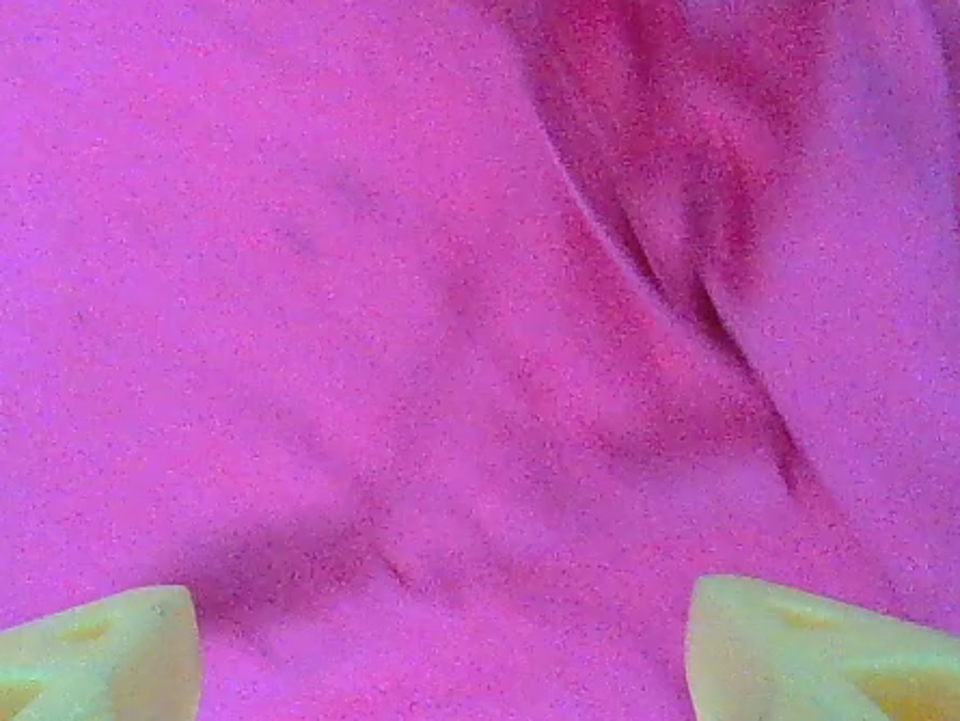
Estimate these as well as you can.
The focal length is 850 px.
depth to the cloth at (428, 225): 0.21 m
